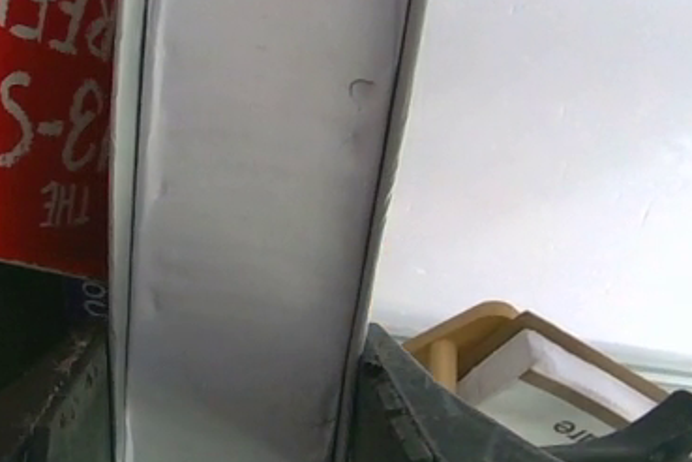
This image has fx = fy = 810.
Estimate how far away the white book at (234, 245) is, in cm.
11.5
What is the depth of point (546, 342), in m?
0.416
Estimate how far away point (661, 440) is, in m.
0.338
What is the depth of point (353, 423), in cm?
12.4
